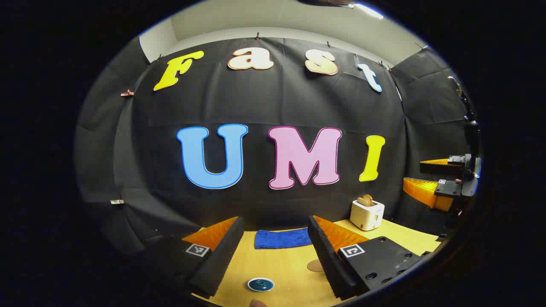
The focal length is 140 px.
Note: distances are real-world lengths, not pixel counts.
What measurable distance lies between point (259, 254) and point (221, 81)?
924 millimetres

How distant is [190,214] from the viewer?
0.57 m

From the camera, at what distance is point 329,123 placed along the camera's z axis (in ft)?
1.89

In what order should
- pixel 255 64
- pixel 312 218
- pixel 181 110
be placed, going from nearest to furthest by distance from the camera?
pixel 312 218
pixel 181 110
pixel 255 64

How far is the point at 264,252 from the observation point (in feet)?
1.50

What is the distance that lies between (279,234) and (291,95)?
2.573 ft

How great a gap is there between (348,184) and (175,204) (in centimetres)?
91.8

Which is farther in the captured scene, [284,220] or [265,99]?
[284,220]

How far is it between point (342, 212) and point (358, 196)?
0.14 metres

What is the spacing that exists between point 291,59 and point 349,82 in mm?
362

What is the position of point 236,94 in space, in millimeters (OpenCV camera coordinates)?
(-164, -305, 534)

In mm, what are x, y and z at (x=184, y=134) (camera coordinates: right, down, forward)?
(-388, -102, 493)

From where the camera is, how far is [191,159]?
511 millimetres

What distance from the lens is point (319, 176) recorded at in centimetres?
57.8

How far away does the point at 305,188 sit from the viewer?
0.58 m

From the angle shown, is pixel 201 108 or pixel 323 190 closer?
pixel 201 108

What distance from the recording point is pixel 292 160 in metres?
0.56

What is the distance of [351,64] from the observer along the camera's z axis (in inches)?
22.83

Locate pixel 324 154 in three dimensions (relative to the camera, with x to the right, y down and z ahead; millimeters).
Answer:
(230, -4, 571)

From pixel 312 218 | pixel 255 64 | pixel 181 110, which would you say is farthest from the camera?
pixel 255 64

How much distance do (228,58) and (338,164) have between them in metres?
0.85

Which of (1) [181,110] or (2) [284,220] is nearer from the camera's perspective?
(1) [181,110]

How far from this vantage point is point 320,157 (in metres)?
0.57
